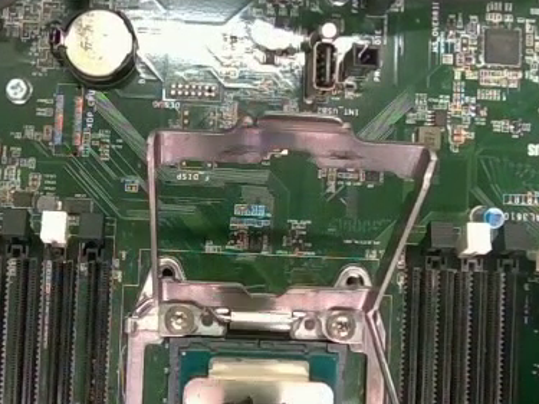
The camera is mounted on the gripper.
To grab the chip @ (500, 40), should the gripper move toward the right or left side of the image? right
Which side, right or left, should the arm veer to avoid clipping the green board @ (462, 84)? left
